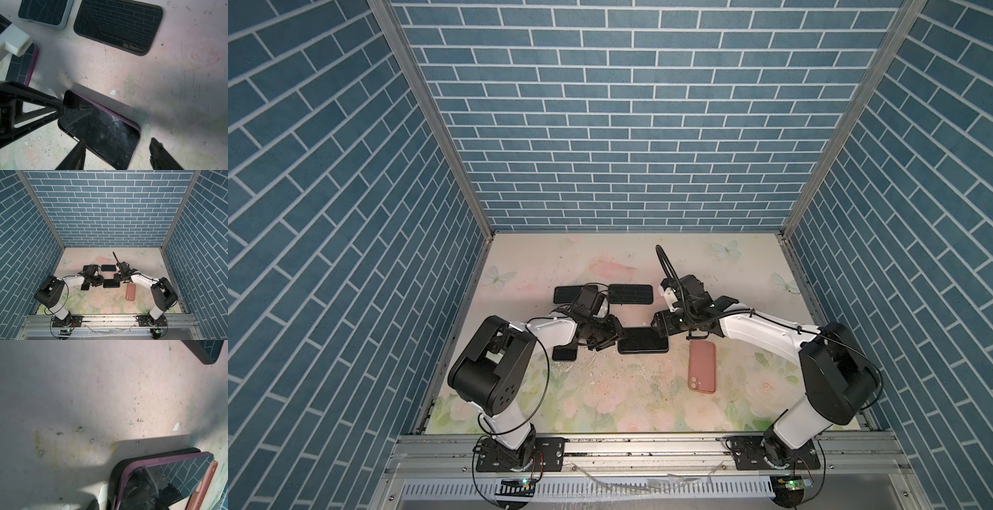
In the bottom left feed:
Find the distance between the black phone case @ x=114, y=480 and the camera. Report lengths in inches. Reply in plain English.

Seen from the camera, the black phone case @ x=114, y=480 lies at a depth of 4 inches.

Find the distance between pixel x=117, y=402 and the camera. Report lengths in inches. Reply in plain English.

Seen from the camera, pixel x=117, y=402 lies at a depth of 3 inches.

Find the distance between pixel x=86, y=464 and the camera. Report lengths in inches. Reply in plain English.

Seen from the camera, pixel x=86, y=464 lies at a depth of 3 inches.

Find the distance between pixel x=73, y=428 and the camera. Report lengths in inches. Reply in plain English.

Seen from the camera, pixel x=73, y=428 lies at a depth of 3 inches.

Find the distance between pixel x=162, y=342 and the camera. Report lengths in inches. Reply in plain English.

Seen from the camera, pixel x=162, y=342 lies at a depth of 4 inches.

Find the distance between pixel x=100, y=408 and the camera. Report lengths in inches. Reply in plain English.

Seen from the camera, pixel x=100, y=408 lies at a depth of 3 inches.

